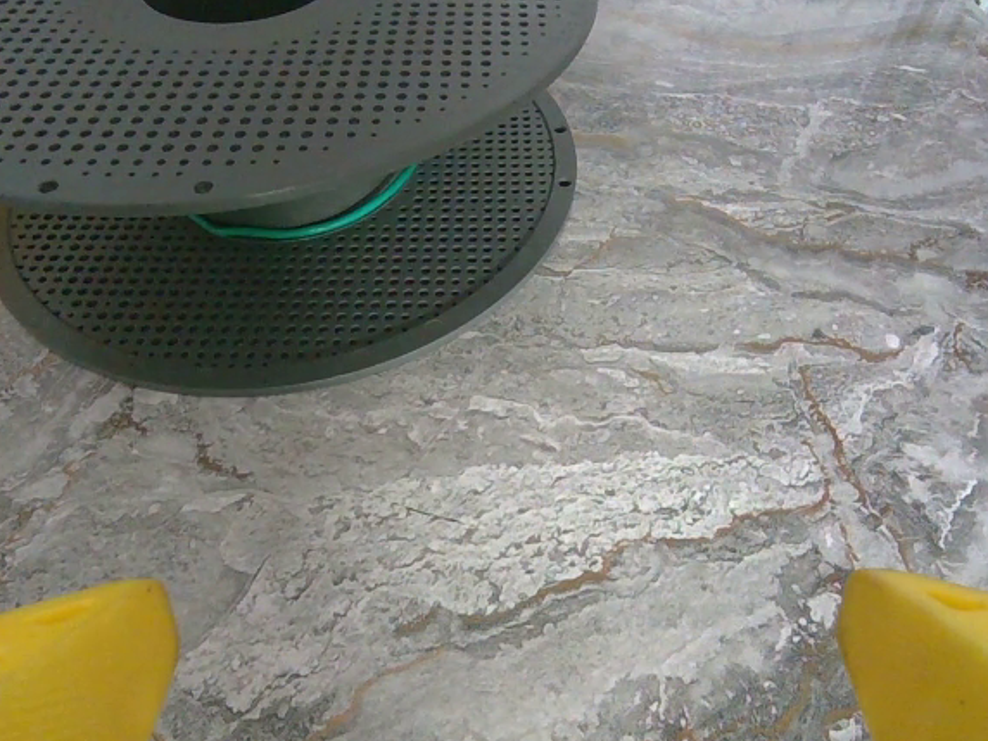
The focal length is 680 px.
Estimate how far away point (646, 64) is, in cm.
28.0
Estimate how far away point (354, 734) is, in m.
0.13
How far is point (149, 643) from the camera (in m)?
0.09
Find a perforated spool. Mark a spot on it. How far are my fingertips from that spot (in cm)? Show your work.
Where the fingertips would meet: pixel (509, 608), depth: about 9.3 cm
Perforated spool: pixel (163, 304), depth: about 19.4 cm
Forward = object depth - fingertip depth = 19.4 - 9.3 = 10.1 cm
Right of the fingertips: about -9.9 cm
Down from the fingertips: about -4.9 cm
Straight-line distance = sqrt(forward^2 + right^2 + down^2) = sqrt(10.1^2 + (-9.9)^2 + (-4.9)^2) = 15.0 cm
